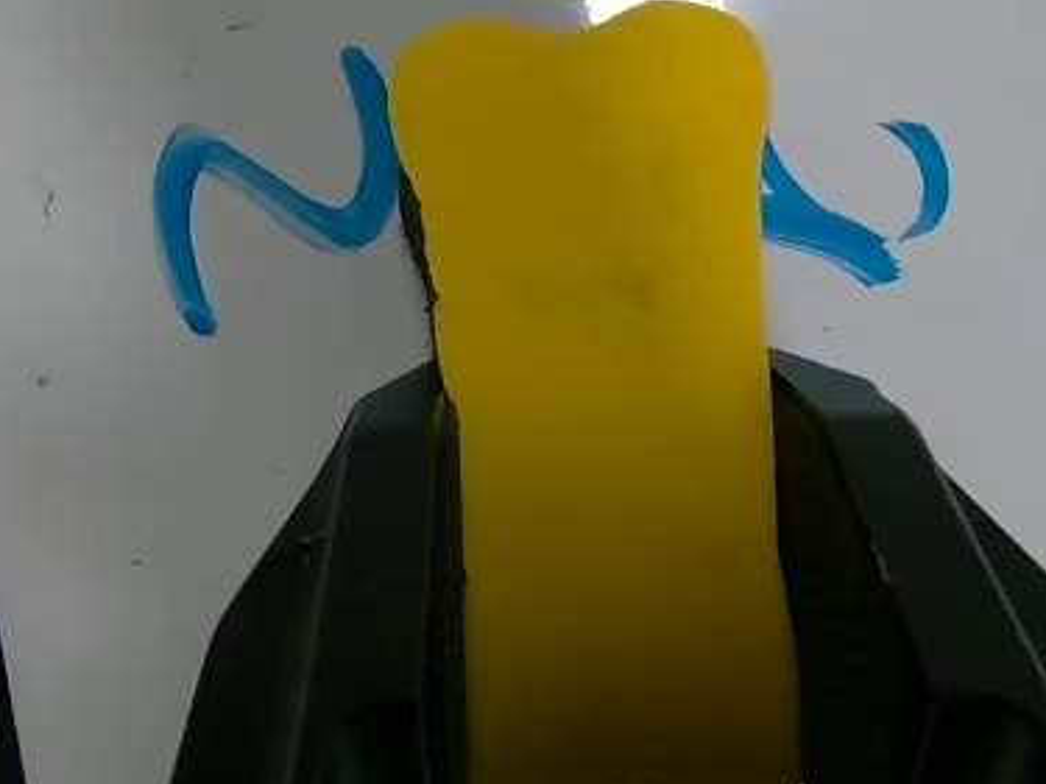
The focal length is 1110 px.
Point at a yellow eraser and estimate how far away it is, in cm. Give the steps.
Location: (601, 500)
Opposite edges: (458, 426), (767, 409)
Size in the image = √((767 - 458)² + (426 - 409)²) = 309 px
Real size ≈ 2.3 cm
Depth = focal length × real size / size in the image = 1110 × 2.3 / 309 = 8.3 cm
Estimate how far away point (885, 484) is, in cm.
7.2
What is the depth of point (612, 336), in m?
0.085
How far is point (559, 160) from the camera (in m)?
0.089
